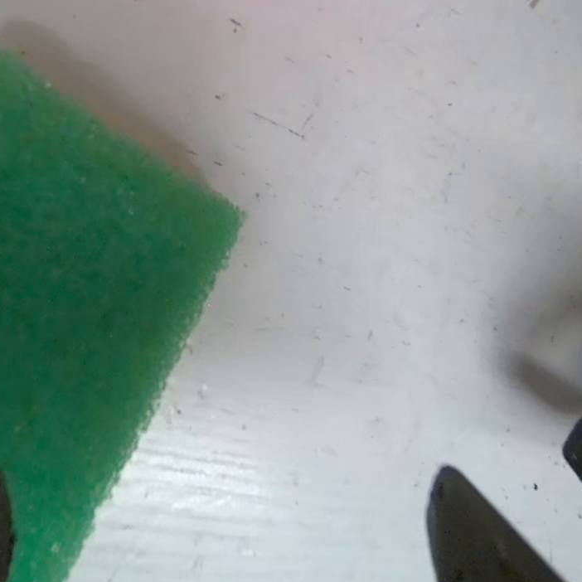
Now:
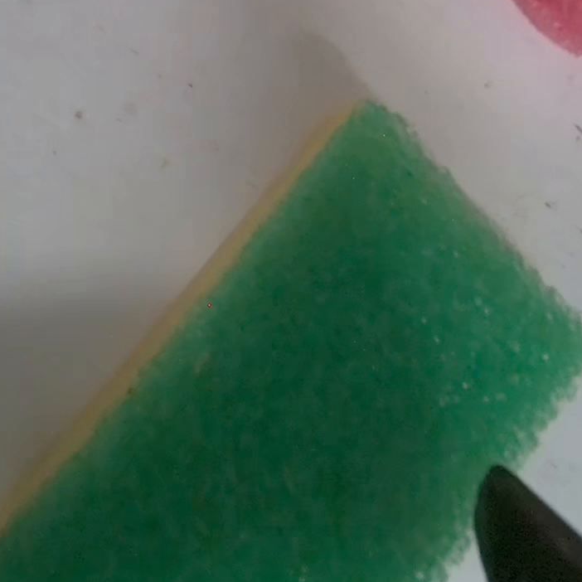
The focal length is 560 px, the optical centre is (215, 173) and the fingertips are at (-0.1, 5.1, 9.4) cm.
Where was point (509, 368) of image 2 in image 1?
[167, 255]
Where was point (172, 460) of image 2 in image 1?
out of view
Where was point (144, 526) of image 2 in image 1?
out of view
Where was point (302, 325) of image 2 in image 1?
out of view
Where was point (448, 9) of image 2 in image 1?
out of view
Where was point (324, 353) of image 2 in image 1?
out of view
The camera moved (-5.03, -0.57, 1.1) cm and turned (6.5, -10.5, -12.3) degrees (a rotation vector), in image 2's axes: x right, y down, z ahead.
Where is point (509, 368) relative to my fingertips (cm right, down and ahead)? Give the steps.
Same point in image 1: (167, 255)
Lens distortion: small
With the camera's turn undone = (167, 255) rotated by (-6.5, 10.5, 12.3) degrees = (246, 319)
Parallax in x = 246 - 509 = -263 px
Pixels from centre = 246 - 215 = 31 px
Depth = (focal length × move right - pixels from centre × move ahead) / parallax = (560 × (-5.03) - 31 × 1.1) / (-263) = (-2816.8 - 34.1) / (-263) = -2850.9 / (-263) = 10.8 cm
Right of the camera ≈ 5.7 cm
Down from the camera ≈ 3.5 cm
Offset = (right, down, depth) - fingertips = (5.7, 3.5, 10.8) - (-0.1, 5.1, 9.4) = (5.8, -1.6, 1.4) cm
Between the fingers? no
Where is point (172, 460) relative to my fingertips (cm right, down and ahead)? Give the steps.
Same point in image 1: out of view, so can't triangulate
Depth ≈ 9.6 cm
Right of the camera ≈ -0.7 cm
Down from the camera ≈ 4.6 cm
Offset = (right, down, depth) - fingertips = (-0.7, 4.6, 9.6) - (-0.1, 5.1, 9.4) = (-0.6, -0.5, 0.2) cm
Between the fingers? yes
